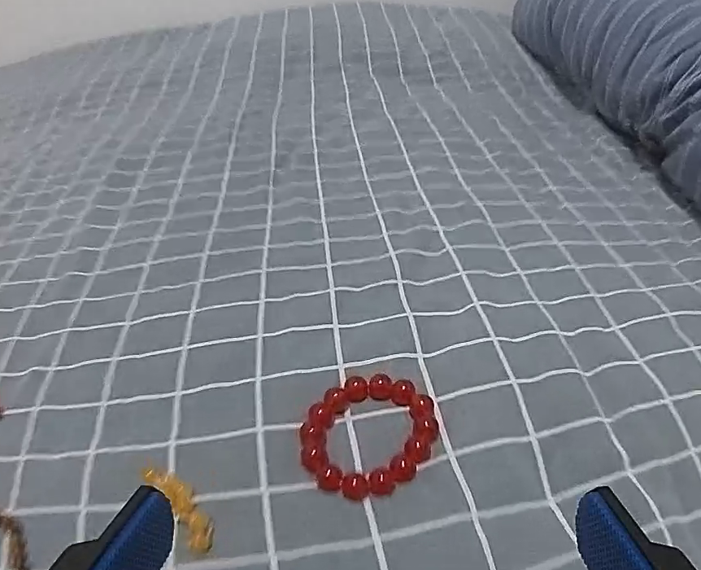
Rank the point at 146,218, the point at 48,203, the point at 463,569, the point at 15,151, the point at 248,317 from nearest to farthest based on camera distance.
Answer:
1. the point at 463,569
2. the point at 248,317
3. the point at 146,218
4. the point at 48,203
5. the point at 15,151

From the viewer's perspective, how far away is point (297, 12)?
0.911 metres

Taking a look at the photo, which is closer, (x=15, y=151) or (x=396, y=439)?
(x=396, y=439)

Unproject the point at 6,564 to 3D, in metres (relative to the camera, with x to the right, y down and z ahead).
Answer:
(-0.183, 0.134, 0.183)

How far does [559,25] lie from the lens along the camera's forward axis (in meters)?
0.690

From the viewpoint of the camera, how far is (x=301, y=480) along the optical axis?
23.4 cm

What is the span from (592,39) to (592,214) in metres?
0.354

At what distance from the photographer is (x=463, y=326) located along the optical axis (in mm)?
321

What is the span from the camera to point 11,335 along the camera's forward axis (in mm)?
324

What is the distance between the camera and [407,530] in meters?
0.212

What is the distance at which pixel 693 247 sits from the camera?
0.403 meters

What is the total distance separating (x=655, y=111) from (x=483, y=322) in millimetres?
420

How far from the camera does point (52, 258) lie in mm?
403

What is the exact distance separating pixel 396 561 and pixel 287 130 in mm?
520

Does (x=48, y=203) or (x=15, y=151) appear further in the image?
(x=15, y=151)

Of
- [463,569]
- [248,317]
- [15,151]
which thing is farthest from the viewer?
[15,151]

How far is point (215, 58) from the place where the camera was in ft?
2.625

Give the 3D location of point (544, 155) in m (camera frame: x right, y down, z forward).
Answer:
(0.230, -0.162, 0.563)

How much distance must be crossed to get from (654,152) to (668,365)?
0.399 meters

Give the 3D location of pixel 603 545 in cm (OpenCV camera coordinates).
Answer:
(5.4, 5.4, 8.6)

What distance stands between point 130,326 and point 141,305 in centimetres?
2.3

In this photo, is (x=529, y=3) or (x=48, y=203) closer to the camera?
(x=48, y=203)

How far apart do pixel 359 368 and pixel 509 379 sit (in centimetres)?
8.9
